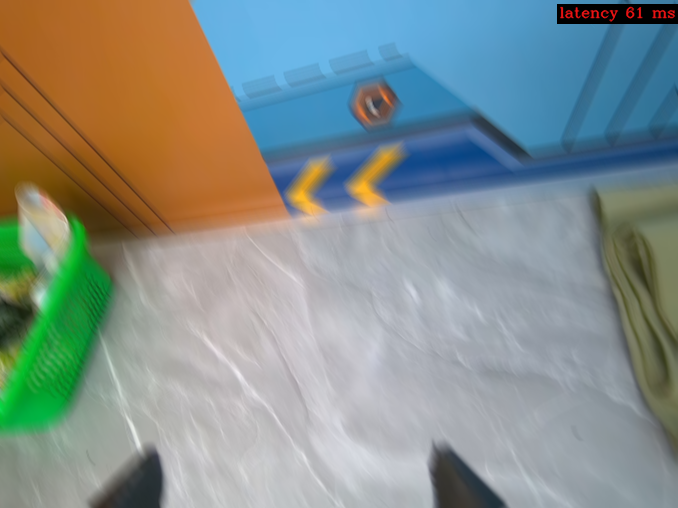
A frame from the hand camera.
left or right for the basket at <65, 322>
The answer is left.
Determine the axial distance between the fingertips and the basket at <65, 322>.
10 inches from the fingertips.
